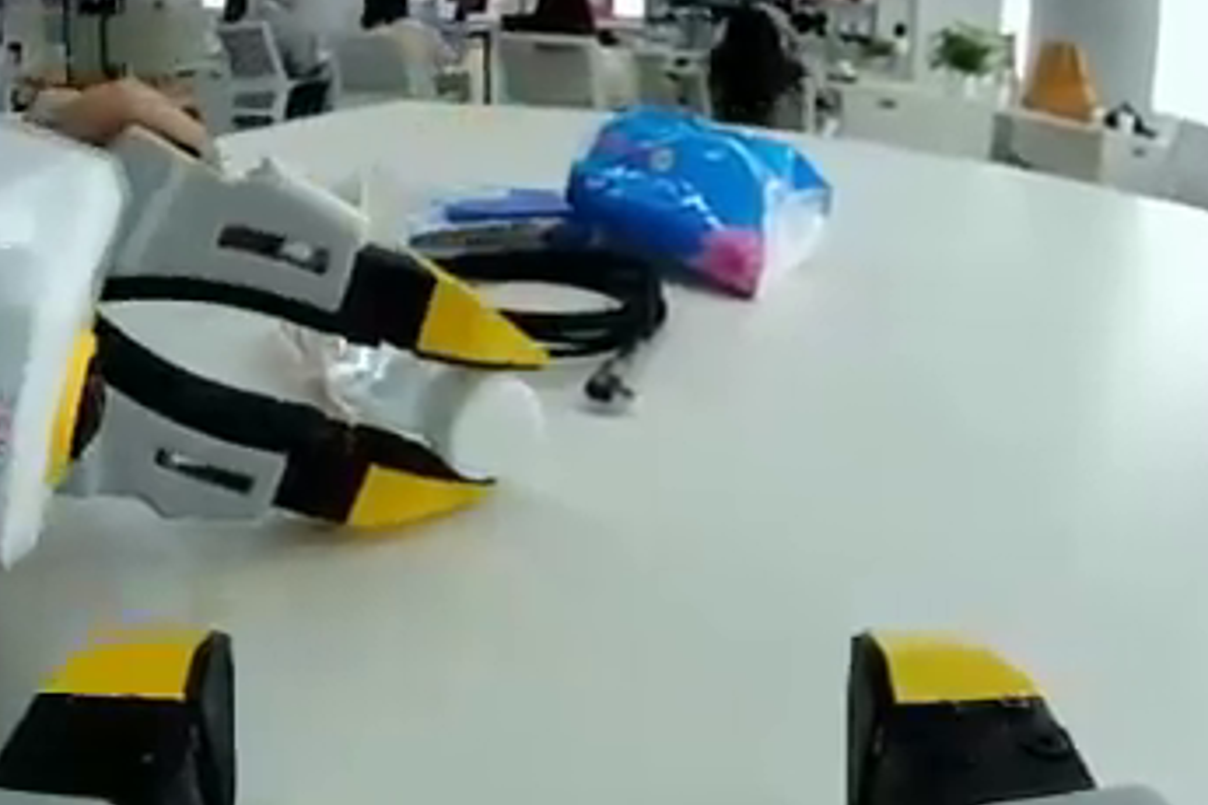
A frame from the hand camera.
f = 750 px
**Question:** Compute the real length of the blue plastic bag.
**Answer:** 14.9cm

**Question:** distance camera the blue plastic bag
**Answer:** 40.4cm

